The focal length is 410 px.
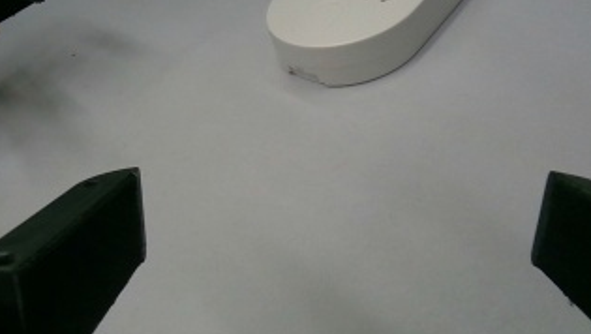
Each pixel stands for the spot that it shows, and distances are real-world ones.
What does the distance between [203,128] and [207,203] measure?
0.06 m

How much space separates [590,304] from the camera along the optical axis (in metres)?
0.08

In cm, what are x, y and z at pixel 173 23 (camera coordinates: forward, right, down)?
(35.2, -10.7, -12.6)

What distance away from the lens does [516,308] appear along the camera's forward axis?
145 mm

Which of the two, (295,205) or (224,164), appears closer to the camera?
(295,205)

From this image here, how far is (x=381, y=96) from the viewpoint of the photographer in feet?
0.74

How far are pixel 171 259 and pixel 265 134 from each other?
0.277 feet

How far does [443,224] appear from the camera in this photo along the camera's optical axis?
17.2cm

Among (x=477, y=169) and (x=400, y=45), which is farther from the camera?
(x=400, y=45)

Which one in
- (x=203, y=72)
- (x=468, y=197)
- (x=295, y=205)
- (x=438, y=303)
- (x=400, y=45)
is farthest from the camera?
(x=203, y=72)

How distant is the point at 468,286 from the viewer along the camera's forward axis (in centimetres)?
15.4

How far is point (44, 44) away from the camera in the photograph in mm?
405

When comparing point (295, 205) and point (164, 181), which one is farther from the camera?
point (164, 181)

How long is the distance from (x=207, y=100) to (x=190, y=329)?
0.486ft

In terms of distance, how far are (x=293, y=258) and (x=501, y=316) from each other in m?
0.08

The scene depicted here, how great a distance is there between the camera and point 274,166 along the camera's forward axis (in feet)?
0.72

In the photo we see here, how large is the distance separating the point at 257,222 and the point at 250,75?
115 millimetres

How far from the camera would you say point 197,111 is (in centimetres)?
26.6

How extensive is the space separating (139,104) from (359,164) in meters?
0.17

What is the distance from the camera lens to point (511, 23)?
23.3cm

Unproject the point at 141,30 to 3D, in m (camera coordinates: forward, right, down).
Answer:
(0.361, -0.139, -0.123)

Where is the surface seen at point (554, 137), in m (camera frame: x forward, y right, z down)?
(0.180, 0.115, -0.013)

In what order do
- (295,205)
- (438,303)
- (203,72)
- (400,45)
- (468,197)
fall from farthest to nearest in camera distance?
1. (203,72)
2. (400,45)
3. (295,205)
4. (468,197)
5. (438,303)
